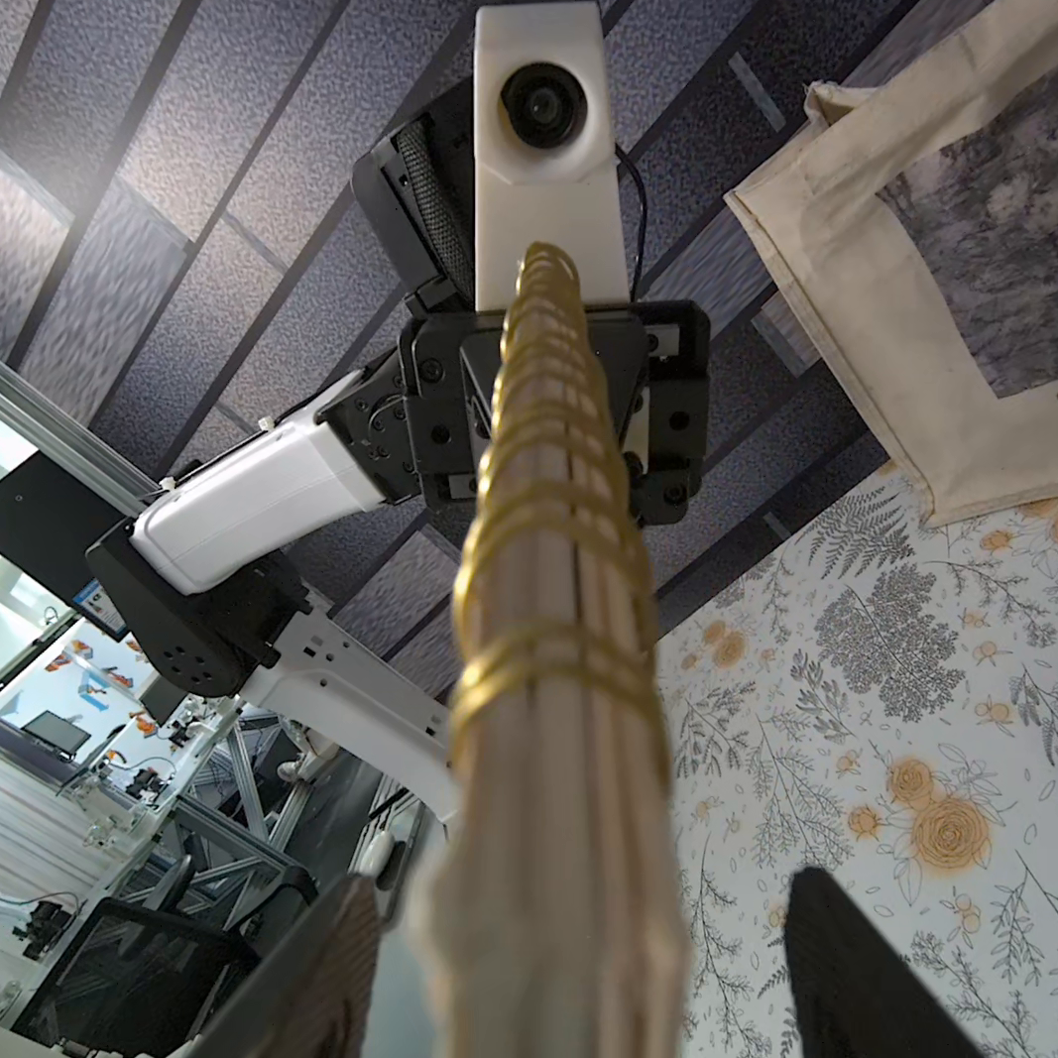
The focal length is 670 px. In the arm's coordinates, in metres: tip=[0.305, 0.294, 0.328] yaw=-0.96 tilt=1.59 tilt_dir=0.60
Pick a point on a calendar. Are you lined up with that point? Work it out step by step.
Calendar: at (560, 753)
Spot straight below the gripper: below the image
Gap right in the image ≈ 0.037 m
Gap up in the image ≈ -0.029 m, after correcting for the viewing angle (in raw pixels, the point is above the landing spot)
Image right, in the arm's axes = (cos(yaw), sin(yaw)) = (cos(-0.96), sin(-0.96)) = (0.574, -0.819)
Image up, in the arm's axes = (-sin(yaw), cos(yaw)) = (0.819, 0.574)
Move = gap right × image right + gap up × image up = 0.037 × (0.574, -0.819) + (-0.029) × (0.819, 0.574) = (-0.003, -0.047) m
Goal = tip + move = (0.305, 0.294) + (-0.003, -0.047) = (0.302, 0.247) m
Length of the move = √((-0.003)² + (-0.047)²) = 0.047 m
Lined up (within 0.02 m)? 0.047 ≥ 0.02, so no
